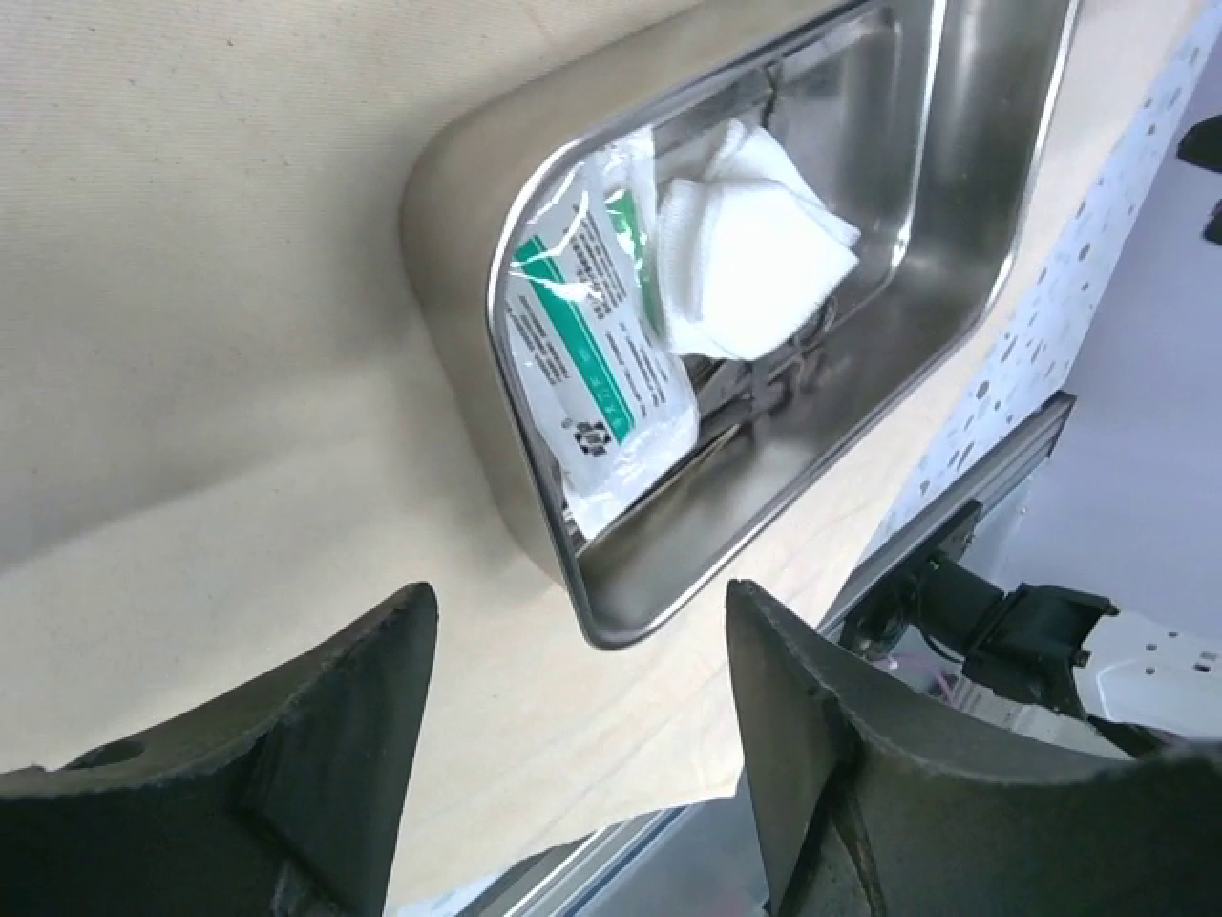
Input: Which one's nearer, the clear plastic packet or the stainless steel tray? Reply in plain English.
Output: The clear plastic packet is closer to the camera.
